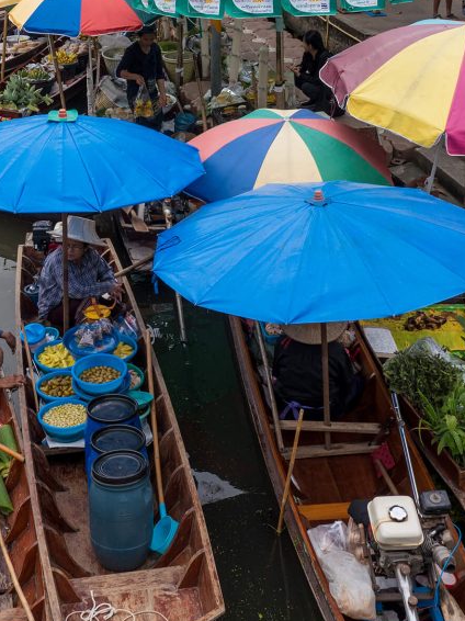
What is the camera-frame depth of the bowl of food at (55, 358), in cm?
698.0
